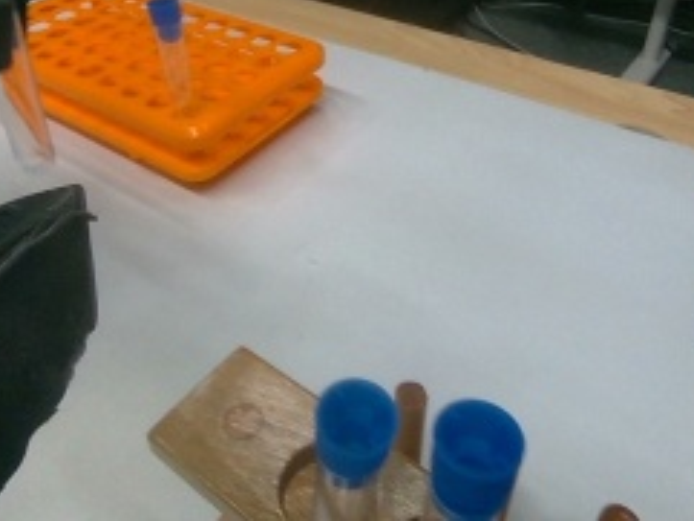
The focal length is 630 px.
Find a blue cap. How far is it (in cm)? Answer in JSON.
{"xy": [479, 438], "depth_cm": 11.3}
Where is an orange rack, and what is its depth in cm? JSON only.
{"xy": [107, 96], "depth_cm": 37.0}
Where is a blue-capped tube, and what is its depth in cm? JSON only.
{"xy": [12, 90], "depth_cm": 19.5}
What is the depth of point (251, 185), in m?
0.37
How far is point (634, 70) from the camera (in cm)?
160.7
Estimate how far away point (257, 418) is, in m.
0.16
